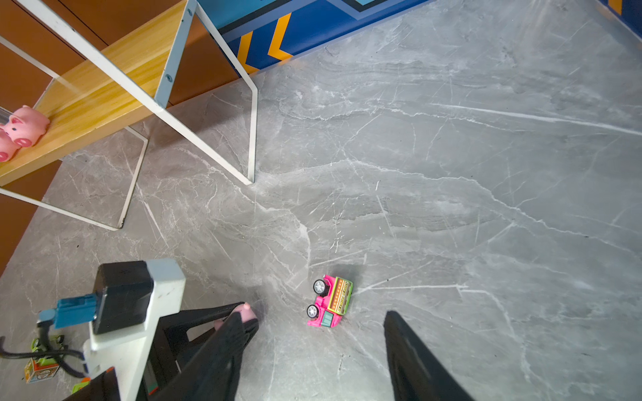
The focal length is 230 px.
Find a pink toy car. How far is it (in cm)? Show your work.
Pixel: (333, 288)
Edges: (316, 299), (346, 307)
Size in pixels = sqrt((346 - 316)^2 + (307 - 299)^2) = 31 px
Physical size: about 3.0 cm
Distance from the camera = focal length * physical size / size in pixels = 230 * 3.0 / 31 = 22.3 cm
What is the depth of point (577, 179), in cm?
20.9
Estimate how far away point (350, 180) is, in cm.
29.1
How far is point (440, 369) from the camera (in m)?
0.063
